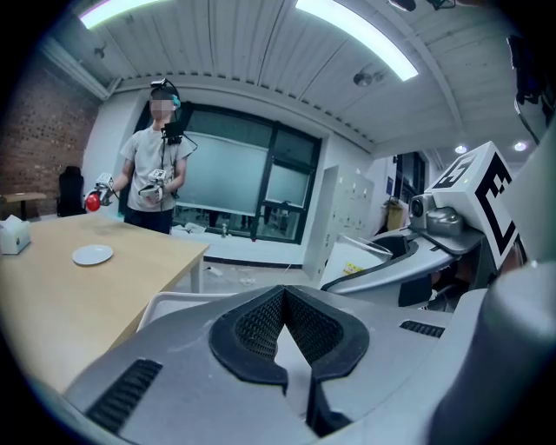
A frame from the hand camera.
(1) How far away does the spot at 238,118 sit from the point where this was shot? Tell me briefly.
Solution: Maybe 1.97 metres.
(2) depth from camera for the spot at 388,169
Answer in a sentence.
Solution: It's roughly 2.77 metres from the lens.
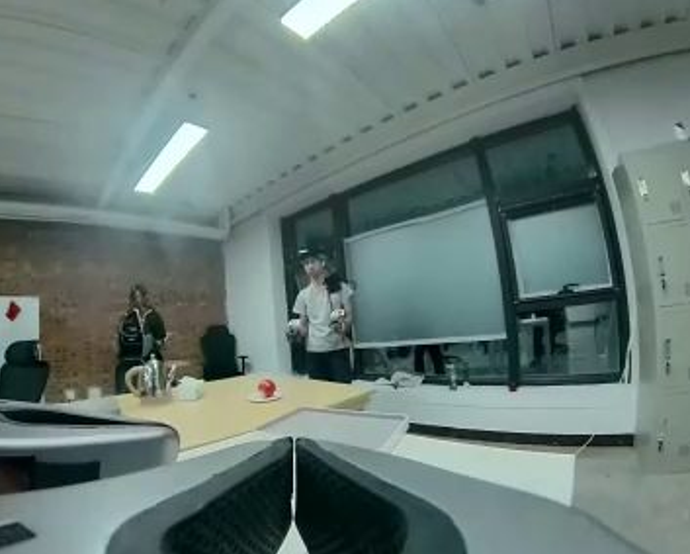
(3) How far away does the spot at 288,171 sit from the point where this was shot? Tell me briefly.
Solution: Maybe 3.44 metres.
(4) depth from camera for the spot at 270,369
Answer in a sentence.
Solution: It's roughly 3.65 metres from the lens.
